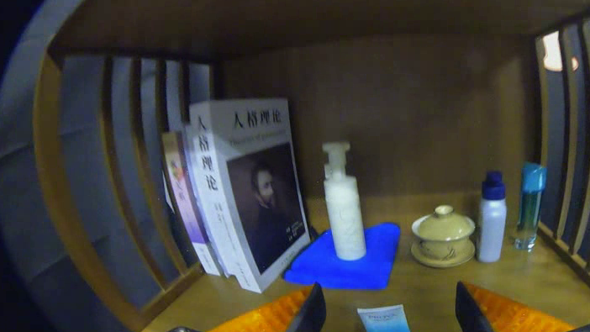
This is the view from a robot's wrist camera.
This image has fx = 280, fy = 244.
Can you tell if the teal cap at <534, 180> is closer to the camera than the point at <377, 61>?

Yep.

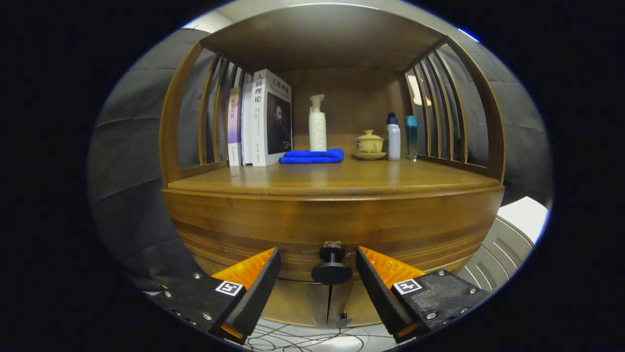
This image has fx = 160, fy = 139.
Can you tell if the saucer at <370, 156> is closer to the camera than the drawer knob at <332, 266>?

Nope.

